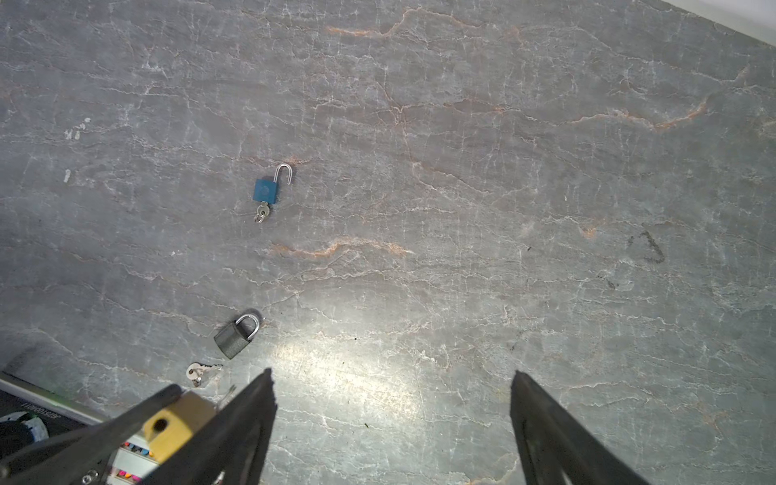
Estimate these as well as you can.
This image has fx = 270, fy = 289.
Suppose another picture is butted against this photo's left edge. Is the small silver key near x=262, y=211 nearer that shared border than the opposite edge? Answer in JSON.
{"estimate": "yes"}

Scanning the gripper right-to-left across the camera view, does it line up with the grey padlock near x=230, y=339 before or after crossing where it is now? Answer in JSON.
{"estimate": "after"}

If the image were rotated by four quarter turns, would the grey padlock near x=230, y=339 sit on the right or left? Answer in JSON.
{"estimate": "left"}

